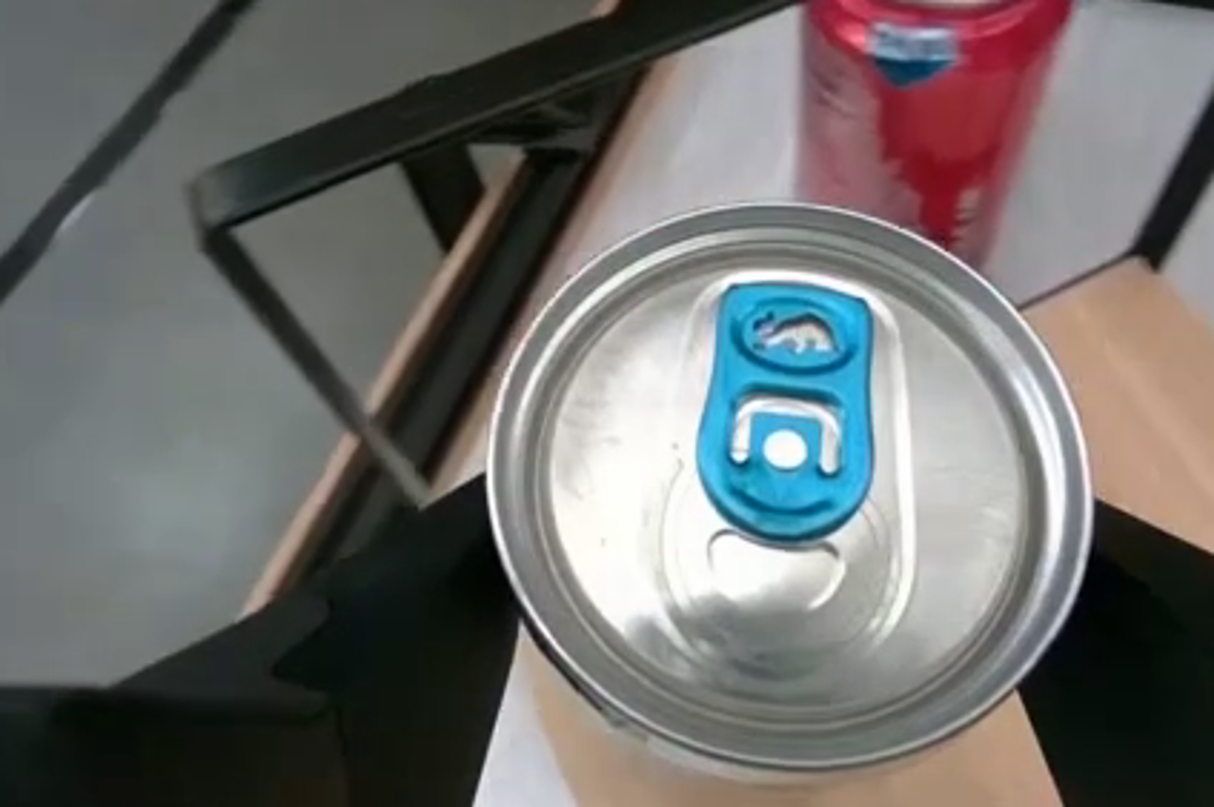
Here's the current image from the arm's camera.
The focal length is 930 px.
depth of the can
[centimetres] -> Roughly 8.2 centimetres from the viewpoint.
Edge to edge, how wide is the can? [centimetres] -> Looks like 5.3 centimetres.
